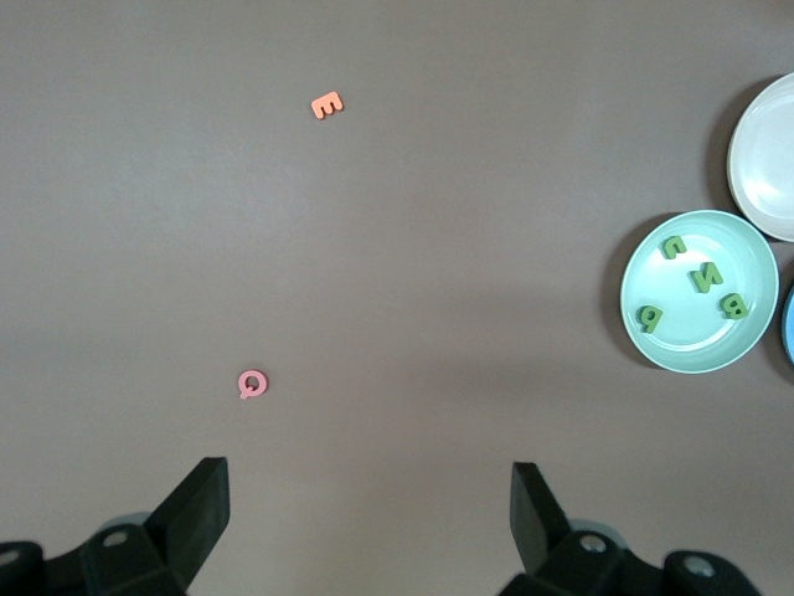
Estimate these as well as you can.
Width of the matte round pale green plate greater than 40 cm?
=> no
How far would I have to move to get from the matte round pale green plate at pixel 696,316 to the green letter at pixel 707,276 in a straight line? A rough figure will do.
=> 5 cm
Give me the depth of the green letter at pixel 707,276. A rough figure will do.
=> 59 cm
